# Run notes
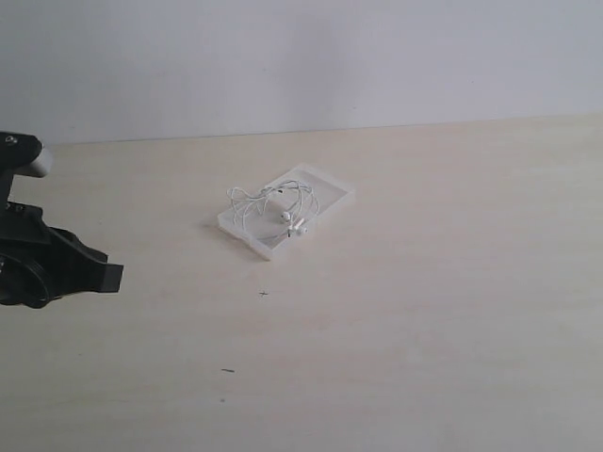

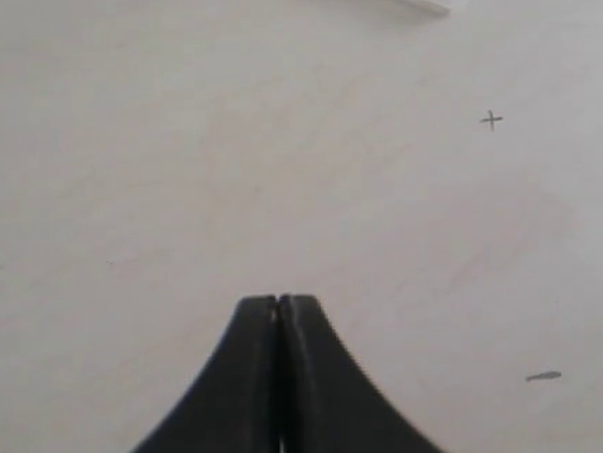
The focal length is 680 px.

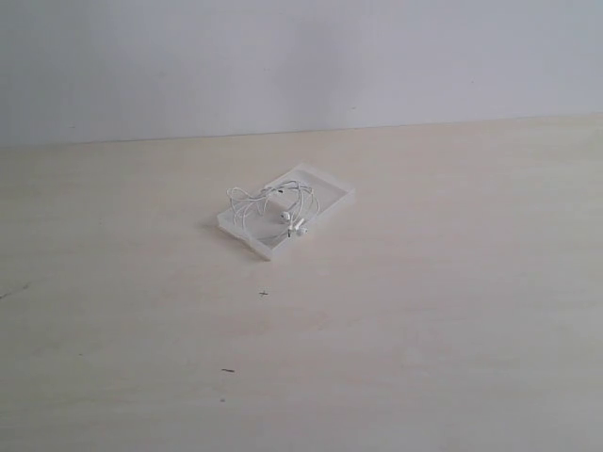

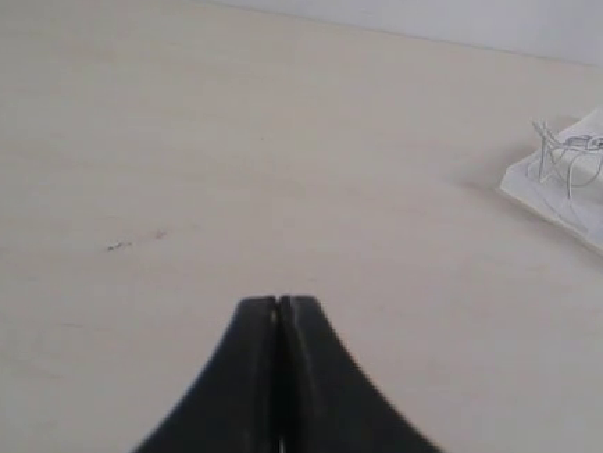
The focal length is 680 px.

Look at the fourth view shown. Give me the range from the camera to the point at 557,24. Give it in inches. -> around 27.4 inches
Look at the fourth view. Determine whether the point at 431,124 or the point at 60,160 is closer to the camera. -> the point at 60,160
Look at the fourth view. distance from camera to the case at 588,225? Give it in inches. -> around 19.3 inches
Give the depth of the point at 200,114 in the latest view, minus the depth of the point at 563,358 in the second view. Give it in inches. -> 8.6 inches
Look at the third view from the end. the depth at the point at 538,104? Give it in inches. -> around 12.0 inches
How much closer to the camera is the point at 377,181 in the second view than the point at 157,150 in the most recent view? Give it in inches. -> 6.3 inches
